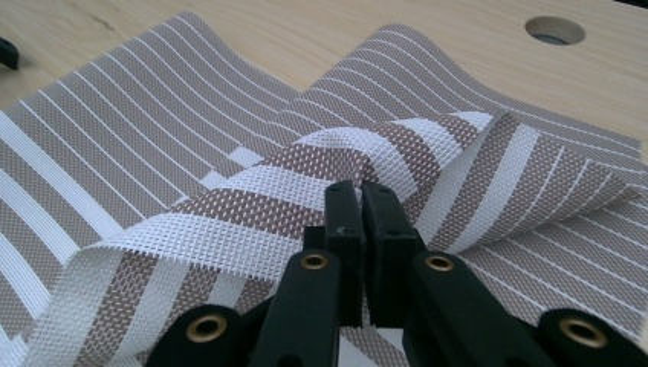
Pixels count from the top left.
The surface at (547, 245) and the surface at (52, 217): distance?
[A] 151mm
[B] 286mm
Answer:
B
How far is the surface at (240, 219) to the surface at (604, 63)?
[A] 569mm
[B] 1761mm
[C] 1001mm
[D] 324mm
Answer:
D
What's the camera depth reading for the surface at (240, 219)?
[A] 109mm
[B] 185mm
Answer:
A
What's the distance between the surface at (624, 320) and the surface at (416, 98)?
[A] 88mm
[B] 177mm
Answer:
B
what is distance of the surface at (624, 320) to the camera
[A] 286mm
[B] 84mm
[C] 46mm
[D] 155mm
Answer:
D
Is the surface at (52, 217) or is the surface at (512, 66) the farther one from the camera?
[A] the surface at (512, 66)
[B] the surface at (52, 217)
Answer:
A
